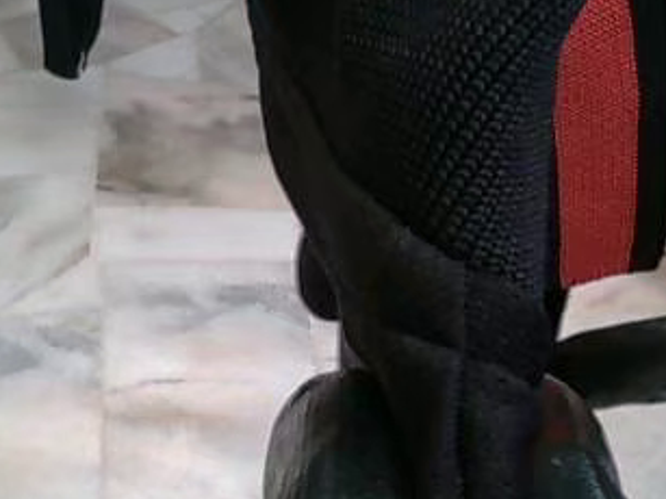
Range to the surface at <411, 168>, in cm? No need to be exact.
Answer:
7 cm
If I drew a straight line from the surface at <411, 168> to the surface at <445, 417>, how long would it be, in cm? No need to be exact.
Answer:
2 cm
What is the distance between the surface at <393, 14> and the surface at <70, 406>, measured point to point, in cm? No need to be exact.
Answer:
110 cm
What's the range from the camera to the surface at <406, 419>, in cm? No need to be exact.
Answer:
7 cm
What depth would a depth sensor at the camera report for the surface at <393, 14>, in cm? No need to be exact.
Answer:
7 cm
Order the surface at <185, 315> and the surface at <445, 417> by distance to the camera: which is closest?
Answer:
the surface at <445, 417>
